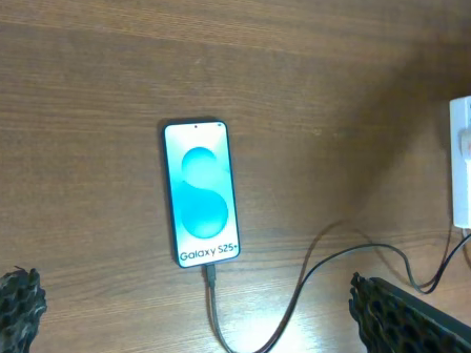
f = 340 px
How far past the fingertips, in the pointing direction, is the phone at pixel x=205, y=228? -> Around 244 millimetres to go.
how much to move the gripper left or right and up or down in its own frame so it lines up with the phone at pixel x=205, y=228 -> It's 1 millimetre right and 153 millimetres down in the gripper's frame.
